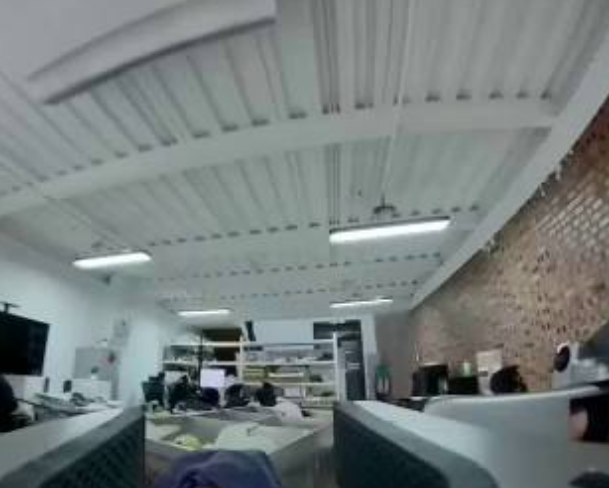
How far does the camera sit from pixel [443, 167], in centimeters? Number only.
298.8
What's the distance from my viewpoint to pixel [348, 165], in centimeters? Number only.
278.1
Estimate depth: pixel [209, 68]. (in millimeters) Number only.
1653
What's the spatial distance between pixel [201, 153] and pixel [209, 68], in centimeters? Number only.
64.5
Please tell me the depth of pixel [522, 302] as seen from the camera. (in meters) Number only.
2.938
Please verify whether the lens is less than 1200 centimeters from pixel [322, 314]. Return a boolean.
true
